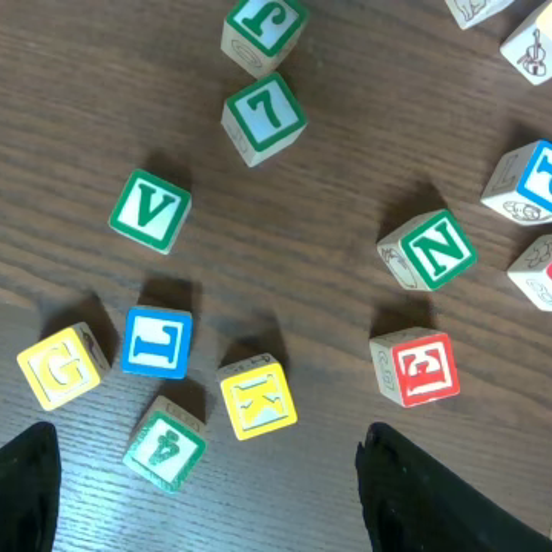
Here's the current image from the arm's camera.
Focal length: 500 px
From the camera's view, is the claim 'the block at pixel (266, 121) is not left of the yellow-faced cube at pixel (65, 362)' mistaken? No
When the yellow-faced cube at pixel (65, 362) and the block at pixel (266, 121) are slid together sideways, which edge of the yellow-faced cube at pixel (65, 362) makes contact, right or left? Right
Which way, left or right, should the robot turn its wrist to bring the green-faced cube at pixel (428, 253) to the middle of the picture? Right
